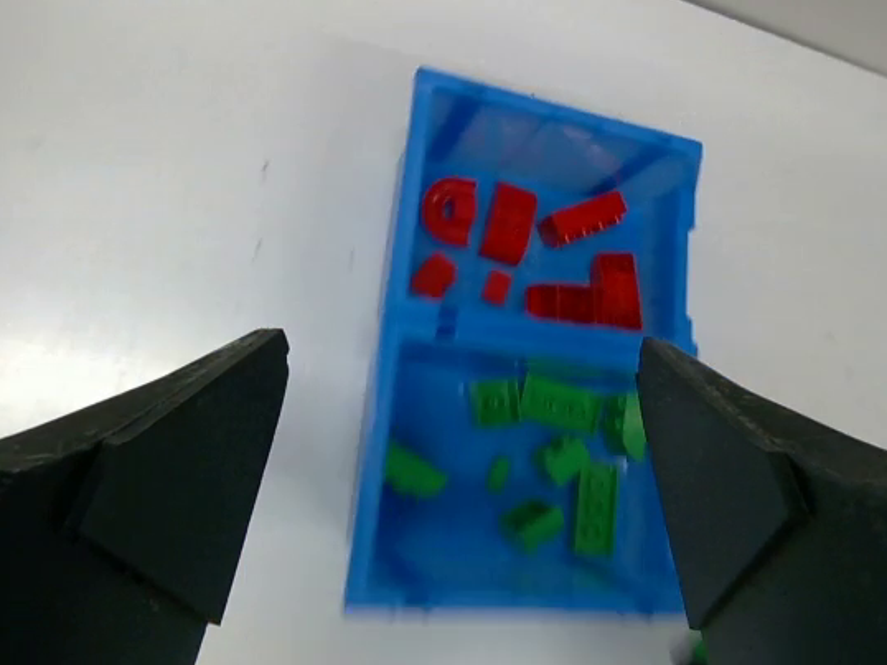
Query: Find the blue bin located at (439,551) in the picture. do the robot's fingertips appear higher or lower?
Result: higher
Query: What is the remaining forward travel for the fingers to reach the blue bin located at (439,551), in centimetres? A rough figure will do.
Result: 5
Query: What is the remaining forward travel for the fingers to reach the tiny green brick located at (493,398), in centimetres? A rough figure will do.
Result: 14
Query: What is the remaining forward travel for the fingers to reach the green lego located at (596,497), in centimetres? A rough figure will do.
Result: 10
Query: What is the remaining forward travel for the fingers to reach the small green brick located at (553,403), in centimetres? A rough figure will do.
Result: 15
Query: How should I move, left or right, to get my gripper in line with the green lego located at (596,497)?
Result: right
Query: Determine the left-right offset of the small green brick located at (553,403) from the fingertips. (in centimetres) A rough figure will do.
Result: right: 6
